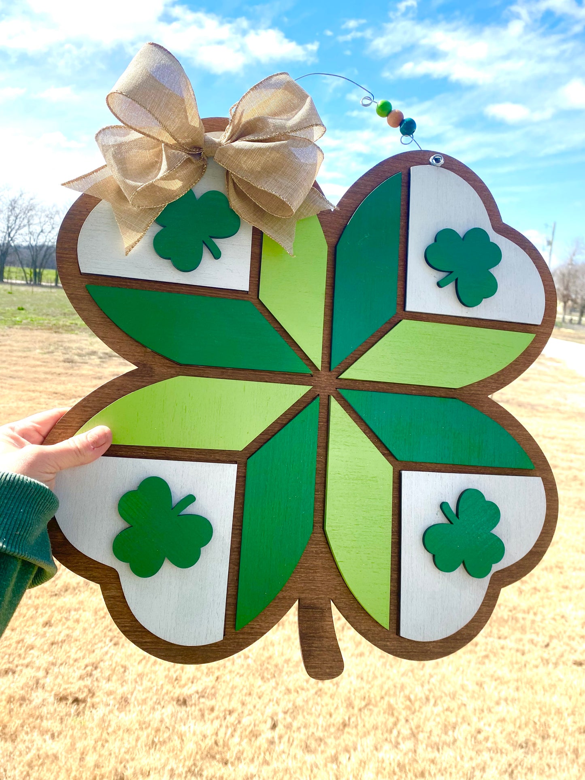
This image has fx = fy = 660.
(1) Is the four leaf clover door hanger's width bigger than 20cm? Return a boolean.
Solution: True
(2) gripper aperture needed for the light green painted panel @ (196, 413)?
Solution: Probably around 5.8cm.
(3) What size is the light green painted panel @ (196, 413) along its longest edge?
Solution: It's about 18.4cm long.
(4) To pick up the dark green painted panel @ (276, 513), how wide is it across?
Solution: That'd be about 5.6cm.
